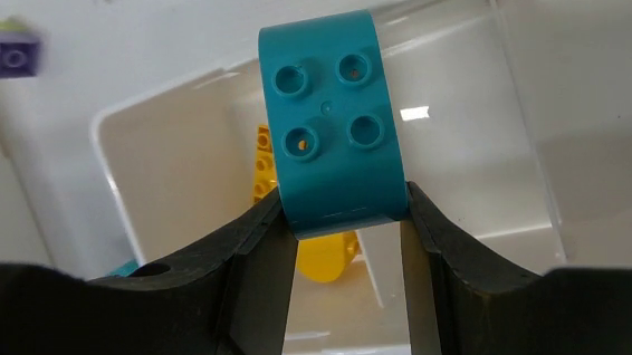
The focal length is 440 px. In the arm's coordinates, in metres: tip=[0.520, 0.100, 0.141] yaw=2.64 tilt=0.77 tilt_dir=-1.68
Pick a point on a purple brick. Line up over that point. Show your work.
Purple brick: at (18, 46)
Where the gripper would land: (349, 191)
Error right in the image ~ -0.319 m
Error up in the image ~ 0.055 m
Image right, in the arm's axes = (cos(yaw), sin(yaw)) = (cos(2.64), sin(2.64)) = (-0.877, 0.481)
Image up, in the arm's axes = (-sin(yaw), cos(yaw)) = (-0.481, -0.877)
Move = error right * image right + error up * image up = -0.319 * (-0.877, 0.481) + 0.055 * (-0.481, -0.877) = (0.253, -0.202) m
Target = tip + move = (0.520, 0.100) + (0.253, -0.202) = (0.773, -0.102) m
Distance to move = sqrt(0.253**2 + (-0.202)**2) = 0.324 m
Already lined up (within 0.02 m)? 0.324 >= 0.02, so no
